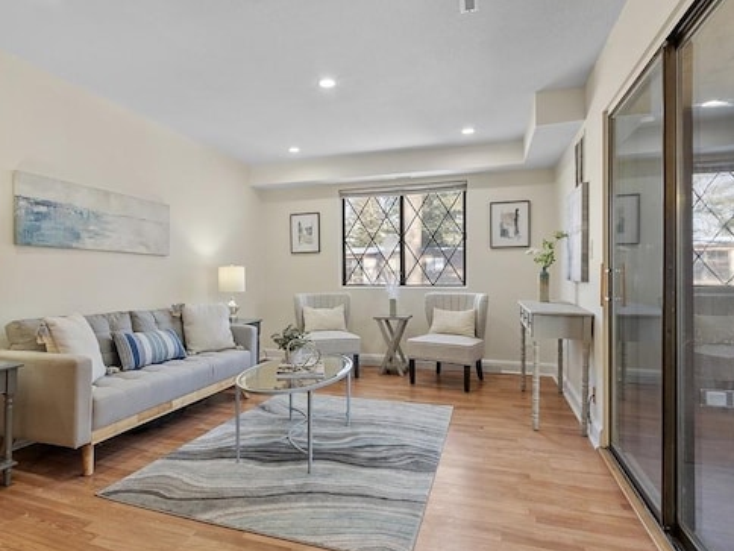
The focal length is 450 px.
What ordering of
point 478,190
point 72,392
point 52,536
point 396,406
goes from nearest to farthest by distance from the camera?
1. point 52,536
2. point 72,392
3. point 396,406
4. point 478,190

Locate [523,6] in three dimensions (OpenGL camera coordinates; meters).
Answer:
(0.81, 1.41, -2.40)

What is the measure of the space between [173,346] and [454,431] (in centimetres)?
225

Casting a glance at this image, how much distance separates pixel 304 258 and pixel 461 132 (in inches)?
98.4

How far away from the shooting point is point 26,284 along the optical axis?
2851 mm

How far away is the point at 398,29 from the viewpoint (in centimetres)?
257

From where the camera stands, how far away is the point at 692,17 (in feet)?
5.72

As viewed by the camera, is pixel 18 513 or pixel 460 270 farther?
pixel 460 270

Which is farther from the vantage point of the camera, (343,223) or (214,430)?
(343,223)

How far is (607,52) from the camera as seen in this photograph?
2.80 metres

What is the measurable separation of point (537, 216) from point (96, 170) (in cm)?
434

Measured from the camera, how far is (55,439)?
2.38m

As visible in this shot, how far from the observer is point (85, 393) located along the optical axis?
238 cm

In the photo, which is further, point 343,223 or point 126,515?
point 343,223

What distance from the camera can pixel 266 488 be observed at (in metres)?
2.32

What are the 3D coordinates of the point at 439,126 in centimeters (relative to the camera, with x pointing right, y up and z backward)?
(67, 140, -426)

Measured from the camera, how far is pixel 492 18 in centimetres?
249

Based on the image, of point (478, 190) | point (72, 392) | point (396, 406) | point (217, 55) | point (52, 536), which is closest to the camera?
point (52, 536)

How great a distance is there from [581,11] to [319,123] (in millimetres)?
2294

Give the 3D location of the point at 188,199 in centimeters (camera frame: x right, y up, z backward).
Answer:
(-182, 77, -446)

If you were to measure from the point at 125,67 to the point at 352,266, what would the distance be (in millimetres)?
3438

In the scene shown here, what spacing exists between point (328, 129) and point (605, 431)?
3.33 metres

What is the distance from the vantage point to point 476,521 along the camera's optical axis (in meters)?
2.06
